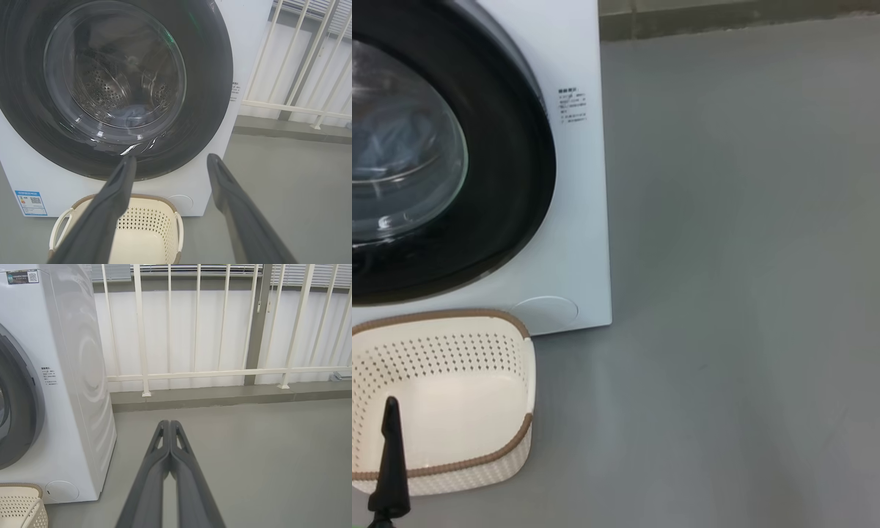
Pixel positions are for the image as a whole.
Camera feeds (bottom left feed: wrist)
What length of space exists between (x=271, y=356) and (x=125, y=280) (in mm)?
1139

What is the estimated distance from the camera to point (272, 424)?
3.517 feet

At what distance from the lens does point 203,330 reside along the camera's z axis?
4.070ft

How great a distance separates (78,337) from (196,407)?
37.45 inches

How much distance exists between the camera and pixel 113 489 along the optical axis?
0.645 meters

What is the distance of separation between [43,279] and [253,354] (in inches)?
51.95

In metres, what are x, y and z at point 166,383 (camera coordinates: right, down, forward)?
(-0.077, -0.097, 1.396)

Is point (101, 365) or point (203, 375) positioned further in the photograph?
point (203, 375)

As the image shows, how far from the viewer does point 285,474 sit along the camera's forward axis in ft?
2.340

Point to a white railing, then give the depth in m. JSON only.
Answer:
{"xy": [223, 373], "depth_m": 1.312}

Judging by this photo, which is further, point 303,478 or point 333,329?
point 333,329

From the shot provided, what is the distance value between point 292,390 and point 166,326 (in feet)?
3.330

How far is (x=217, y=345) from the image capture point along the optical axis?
50.97 inches

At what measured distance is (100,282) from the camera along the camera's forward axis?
102.1 centimetres

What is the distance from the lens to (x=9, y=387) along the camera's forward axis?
0.383 metres

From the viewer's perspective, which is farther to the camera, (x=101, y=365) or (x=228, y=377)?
(x=228, y=377)

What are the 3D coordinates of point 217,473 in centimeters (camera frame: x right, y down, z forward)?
(16.4, 31.0, 72.4)

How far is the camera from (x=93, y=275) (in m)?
1.007
